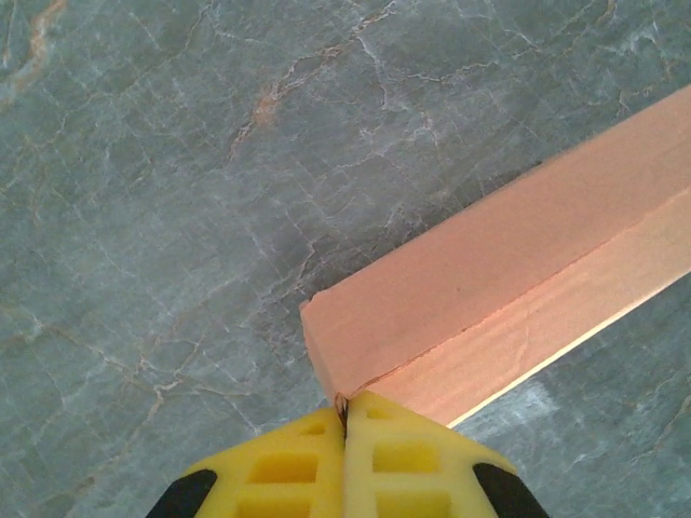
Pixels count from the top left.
The distance from the camera to the point at (49, 477) is 21.0 cm.
The point at (94, 401) has a depth from the camera of 21.1 cm.
Seen from the camera, the point at (288, 39) lies at a depth of 21.5 cm.
From the viewpoint of this photo, the point at (667, 424) is 23.5 cm away.
The z-distance from the camera to the point at (84, 266) is 20.9 cm.
The point at (197, 227) has a depth from the camera of 21.3 cm.
The estimated depth of the point at (78, 264) from the camera is 20.9 cm.
